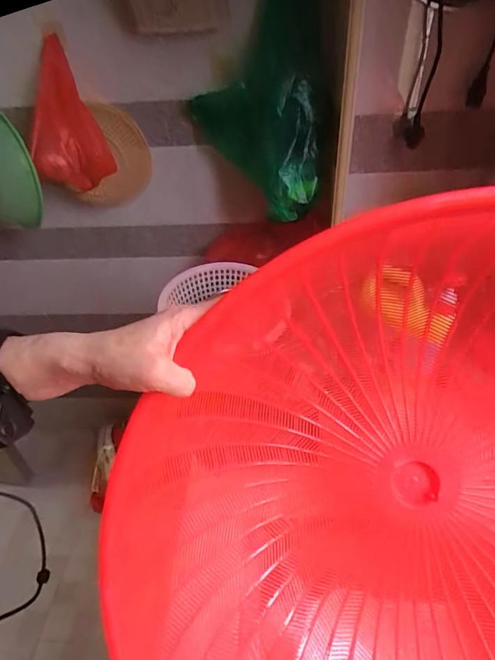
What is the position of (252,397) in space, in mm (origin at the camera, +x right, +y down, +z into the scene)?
(5, 76, 448)

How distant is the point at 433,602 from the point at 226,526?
0.27 metres

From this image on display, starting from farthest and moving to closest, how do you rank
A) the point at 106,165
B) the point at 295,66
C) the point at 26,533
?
the point at 26,533
the point at 106,165
the point at 295,66

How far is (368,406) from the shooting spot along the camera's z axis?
0.49 m

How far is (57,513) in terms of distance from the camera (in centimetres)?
140.6

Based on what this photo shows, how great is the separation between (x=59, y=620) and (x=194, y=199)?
1284 millimetres

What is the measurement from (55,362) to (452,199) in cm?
29.6

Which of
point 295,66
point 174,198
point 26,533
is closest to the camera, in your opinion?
point 295,66

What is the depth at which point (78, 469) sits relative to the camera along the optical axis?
1.46 metres

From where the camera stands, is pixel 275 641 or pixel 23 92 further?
pixel 23 92

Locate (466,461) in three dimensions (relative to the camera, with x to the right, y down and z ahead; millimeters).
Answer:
(264, 159, 484)

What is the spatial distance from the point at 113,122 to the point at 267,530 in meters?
0.86

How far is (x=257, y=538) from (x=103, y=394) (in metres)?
1.14

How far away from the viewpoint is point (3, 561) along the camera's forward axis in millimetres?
1351

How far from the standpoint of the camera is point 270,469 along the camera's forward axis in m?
0.49

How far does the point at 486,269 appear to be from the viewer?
360 millimetres

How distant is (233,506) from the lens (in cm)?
46.8

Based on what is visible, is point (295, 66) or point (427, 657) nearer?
point (427, 657)

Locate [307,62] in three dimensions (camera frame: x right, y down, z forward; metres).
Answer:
(0.091, -0.404, 0.604)

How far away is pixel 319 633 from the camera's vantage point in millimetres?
472

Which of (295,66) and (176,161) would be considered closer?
(295,66)

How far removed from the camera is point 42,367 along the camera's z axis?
0.30 m

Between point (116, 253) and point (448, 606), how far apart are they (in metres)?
1.07
